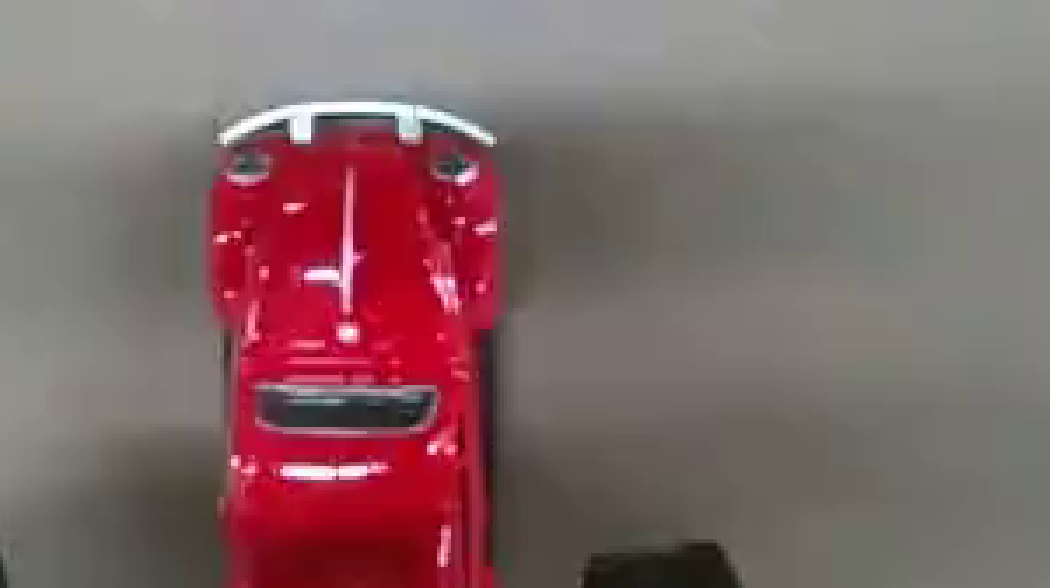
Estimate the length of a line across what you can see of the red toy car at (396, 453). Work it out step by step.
Actual span: about 4.0 cm
Edge pixels: (232, 453), (495, 453)
Span in the image = 495 - 232 = 263 px
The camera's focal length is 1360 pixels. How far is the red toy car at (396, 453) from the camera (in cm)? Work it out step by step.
Depth = focal length * actual span / span in the image = 1360 * 4.0 / 263 = 20.7 cm
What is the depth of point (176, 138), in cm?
22.4
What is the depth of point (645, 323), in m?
0.23
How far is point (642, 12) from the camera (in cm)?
21.9
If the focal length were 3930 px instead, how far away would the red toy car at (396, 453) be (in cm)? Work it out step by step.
Depth = focal length * actual span / span in the image = 3930 * 4.0 / 263 = 59.8 cm
